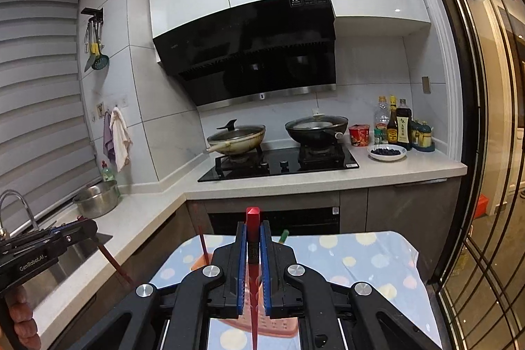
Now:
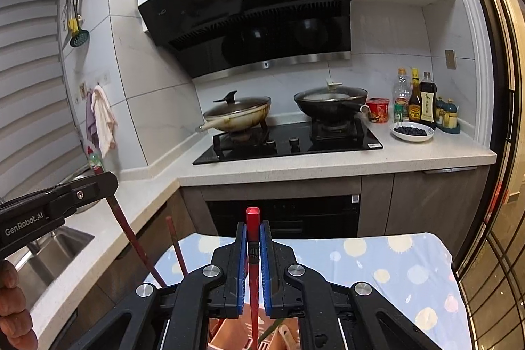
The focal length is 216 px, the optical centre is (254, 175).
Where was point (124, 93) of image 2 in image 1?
[141, 116]
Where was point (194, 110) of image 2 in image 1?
[198, 134]
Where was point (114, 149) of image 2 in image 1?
[128, 165]
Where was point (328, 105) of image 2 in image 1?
[312, 133]
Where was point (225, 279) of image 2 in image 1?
on the gripper
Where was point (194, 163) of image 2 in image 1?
[198, 180]
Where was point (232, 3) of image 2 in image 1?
[234, 43]
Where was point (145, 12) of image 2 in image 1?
[159, 44]
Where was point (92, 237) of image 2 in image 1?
[110, 237]
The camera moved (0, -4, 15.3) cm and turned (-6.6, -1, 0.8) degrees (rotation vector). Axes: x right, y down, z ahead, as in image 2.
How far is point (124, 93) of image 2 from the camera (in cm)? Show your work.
Same point in image 1: (141, 116)
Lens distortion: too large to triangulate
Depth ~ 70.3 cm
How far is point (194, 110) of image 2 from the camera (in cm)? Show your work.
Same point in image 1: (198, 134)
Lens distortion: small
Corrected for the turn = (198, 134) rotated by (6.6, 1, -0.8) degrees = (200, 109)
Disparity in x = 200 - 194 = 6 px, too small to triangulate
Depth ~ 121.2 cm
